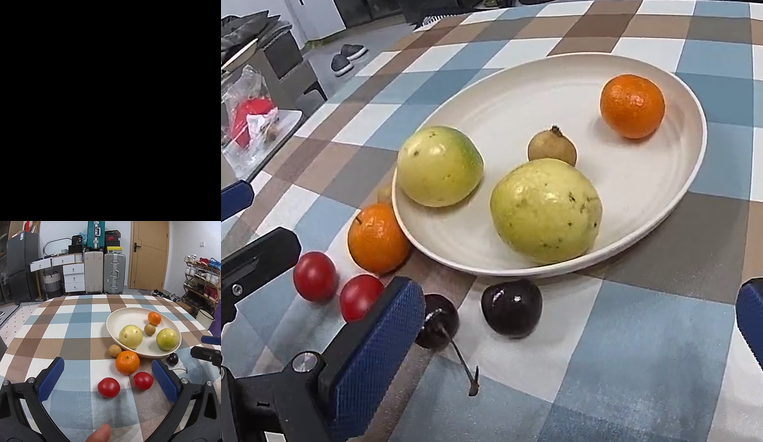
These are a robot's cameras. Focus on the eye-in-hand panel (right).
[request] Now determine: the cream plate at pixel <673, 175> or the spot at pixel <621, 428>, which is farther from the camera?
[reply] the cream plate at pixel <673, 175>
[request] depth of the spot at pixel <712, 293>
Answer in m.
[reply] about 0.174 m
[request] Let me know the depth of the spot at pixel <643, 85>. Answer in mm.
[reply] about 235 mm
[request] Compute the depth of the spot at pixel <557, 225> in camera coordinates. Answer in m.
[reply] about 0.184 m
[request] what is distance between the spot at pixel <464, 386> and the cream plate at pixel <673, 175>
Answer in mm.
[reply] about 183 mm
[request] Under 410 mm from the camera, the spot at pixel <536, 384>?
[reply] yes
